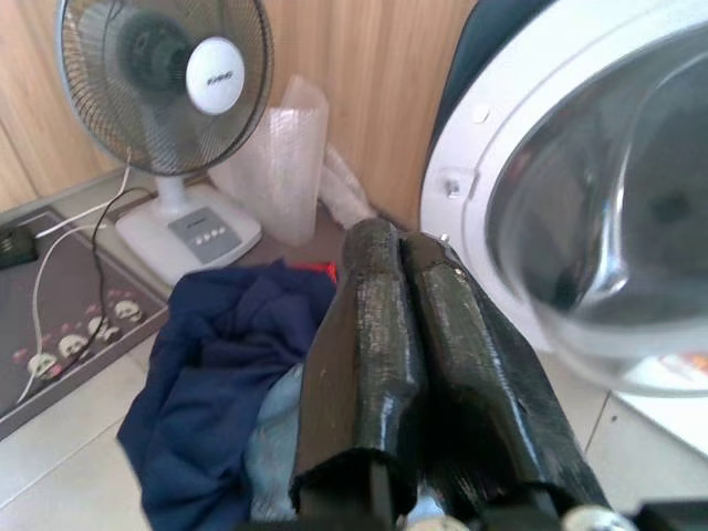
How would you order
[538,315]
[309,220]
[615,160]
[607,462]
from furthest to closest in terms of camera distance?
[309,220]
[607,462]
[538,315]
[615,160]

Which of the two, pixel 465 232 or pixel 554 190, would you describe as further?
pixel 465 232

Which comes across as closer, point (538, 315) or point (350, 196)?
point (538, 315)

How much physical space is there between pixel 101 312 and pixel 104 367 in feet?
0.383

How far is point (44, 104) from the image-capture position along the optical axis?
892mm

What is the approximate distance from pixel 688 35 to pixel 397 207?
71.9cm

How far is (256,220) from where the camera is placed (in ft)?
3.171

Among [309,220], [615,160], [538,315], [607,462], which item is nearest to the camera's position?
[615,160]

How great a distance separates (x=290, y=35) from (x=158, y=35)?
38.9cm

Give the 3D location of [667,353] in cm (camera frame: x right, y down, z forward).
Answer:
(25.7, 7.8, 37.3)

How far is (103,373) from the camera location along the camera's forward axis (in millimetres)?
744

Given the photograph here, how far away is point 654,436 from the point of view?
0.744 meters

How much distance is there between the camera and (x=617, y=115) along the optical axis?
0.325 m

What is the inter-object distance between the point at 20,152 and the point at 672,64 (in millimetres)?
1071

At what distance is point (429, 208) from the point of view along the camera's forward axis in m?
0.430

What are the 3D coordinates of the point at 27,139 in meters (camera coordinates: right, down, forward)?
(-0.658, -0.237, 0.899)

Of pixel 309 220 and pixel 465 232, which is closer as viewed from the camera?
pixel 465 232

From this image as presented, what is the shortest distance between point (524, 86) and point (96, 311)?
31.54 inches

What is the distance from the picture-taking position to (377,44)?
32.79 inches

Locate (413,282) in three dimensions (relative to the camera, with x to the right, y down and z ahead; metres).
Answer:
(0.009, 0.004, 0.072)

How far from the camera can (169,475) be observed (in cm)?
34.4

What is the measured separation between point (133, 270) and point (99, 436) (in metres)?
0.330

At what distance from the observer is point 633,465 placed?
2.314 feet
